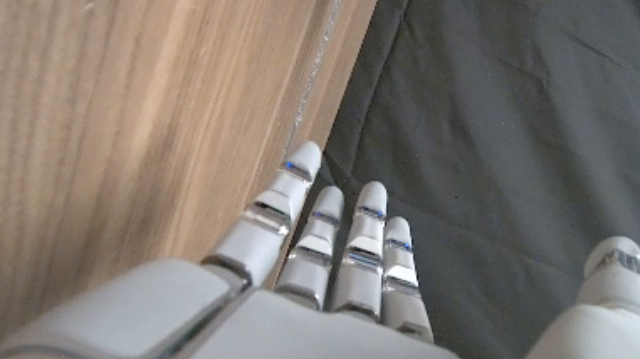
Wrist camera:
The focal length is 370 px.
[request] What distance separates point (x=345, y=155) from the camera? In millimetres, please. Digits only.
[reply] 702
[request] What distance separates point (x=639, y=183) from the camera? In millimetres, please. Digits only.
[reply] 627
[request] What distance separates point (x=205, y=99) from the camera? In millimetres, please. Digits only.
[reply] 236
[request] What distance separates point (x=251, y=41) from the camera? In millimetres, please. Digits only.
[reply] 264
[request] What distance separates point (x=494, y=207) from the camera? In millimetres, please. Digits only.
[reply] 669
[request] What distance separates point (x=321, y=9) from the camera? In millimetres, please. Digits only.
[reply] 379
